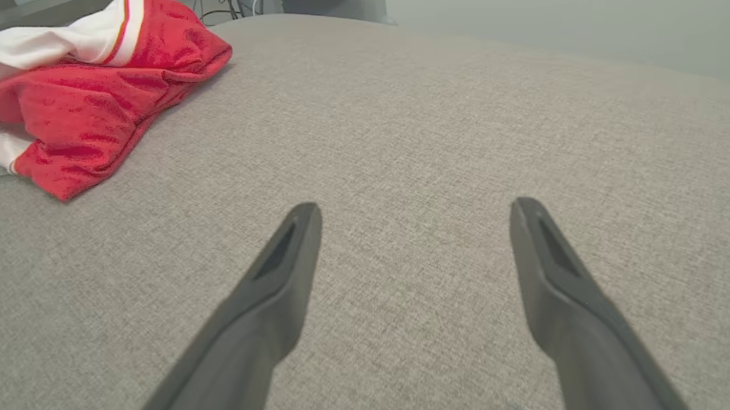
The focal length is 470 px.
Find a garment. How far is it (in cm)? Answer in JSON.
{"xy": [68, 88], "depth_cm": 26.9}
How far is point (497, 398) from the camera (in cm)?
14.5
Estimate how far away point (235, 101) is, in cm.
33.7
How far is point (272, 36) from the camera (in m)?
0.46
